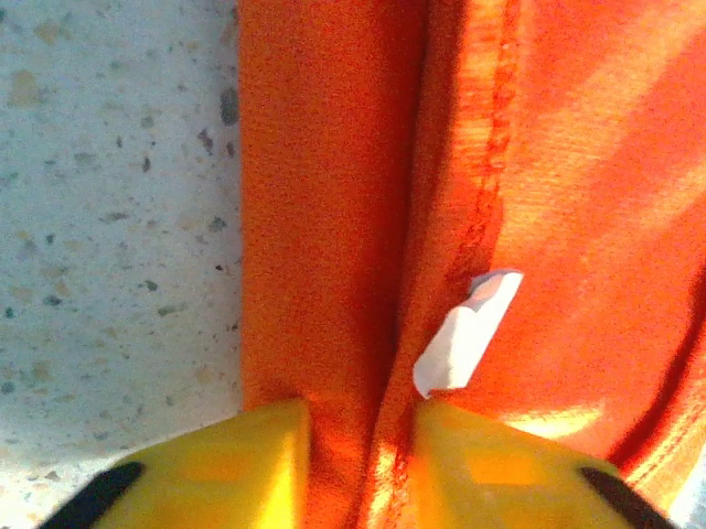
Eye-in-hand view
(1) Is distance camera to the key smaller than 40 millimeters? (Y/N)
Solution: I can't answer that: there isn't a key in the photo.
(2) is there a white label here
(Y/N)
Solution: Y
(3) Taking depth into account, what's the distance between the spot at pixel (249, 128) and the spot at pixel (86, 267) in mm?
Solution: 35 millimeters
